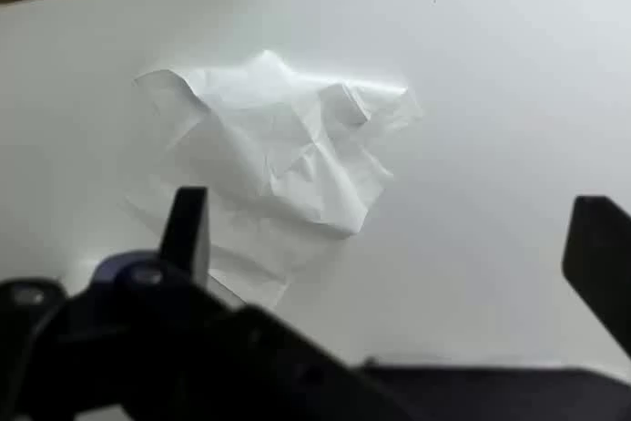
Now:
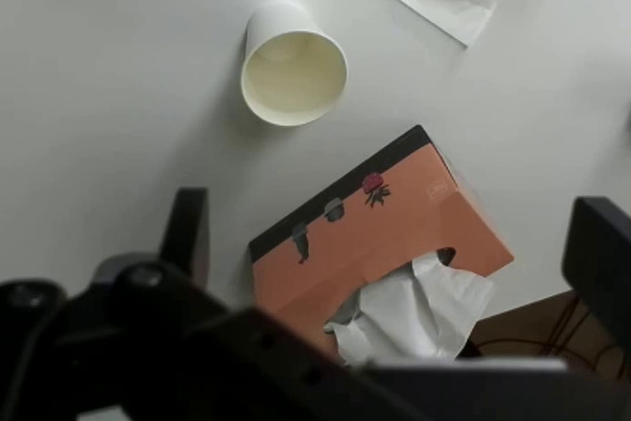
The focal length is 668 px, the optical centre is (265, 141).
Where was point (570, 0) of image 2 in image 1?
[354, 282]
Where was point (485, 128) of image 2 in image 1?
hidden
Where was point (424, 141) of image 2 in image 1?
hidden
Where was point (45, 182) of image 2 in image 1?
out of view
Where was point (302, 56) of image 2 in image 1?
hidden
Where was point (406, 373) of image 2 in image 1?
on the gripper
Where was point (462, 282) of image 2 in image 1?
out of view
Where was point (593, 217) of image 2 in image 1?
on the gripper
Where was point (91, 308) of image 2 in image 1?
on the gripper
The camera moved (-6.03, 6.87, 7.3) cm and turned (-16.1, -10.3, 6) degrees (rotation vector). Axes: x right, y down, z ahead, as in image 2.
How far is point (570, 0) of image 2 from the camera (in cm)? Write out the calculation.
Match in image 1: (354, 282)
Lens distortion: small
Corrected for the turn = (354, 282) rotated by (16.1, 10.3, -6) degrees = (483, 77)
Parallax in x = 483 − 570 = -87 px
Pixels from centre = 483 − 265 = 218 px
Depth = (focal length × move right − pixels from centre × move ahead) ÷ parallax = (668 × (-6.03) − 218 × 7.3) ÷ (-87) = (-4028.04 − 1591.4) ÷ (-87) = -5619.44 ÷ (-87) = 64.6 cm
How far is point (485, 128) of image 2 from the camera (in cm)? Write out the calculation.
Match in image 1: hidden, so can't triangulate
Depth by eye ≈ 72.1 cm
